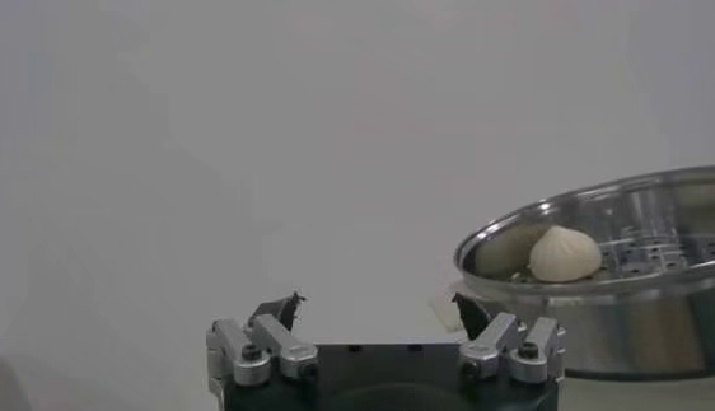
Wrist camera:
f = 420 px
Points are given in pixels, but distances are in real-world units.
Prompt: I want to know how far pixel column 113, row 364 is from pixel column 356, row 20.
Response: 64.5 cm

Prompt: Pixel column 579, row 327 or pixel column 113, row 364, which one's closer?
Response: Pixel column 579, row 327

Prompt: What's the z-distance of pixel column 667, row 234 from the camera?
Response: 45.9 cm

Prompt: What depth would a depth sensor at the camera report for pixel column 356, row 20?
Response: 62.5 cm

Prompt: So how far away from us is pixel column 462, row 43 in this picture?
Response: 64.8 cm

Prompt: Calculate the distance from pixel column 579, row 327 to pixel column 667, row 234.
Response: 24.9 cm

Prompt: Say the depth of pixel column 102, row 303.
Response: 62.9 cm

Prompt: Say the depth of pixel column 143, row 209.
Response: 62.1 cm

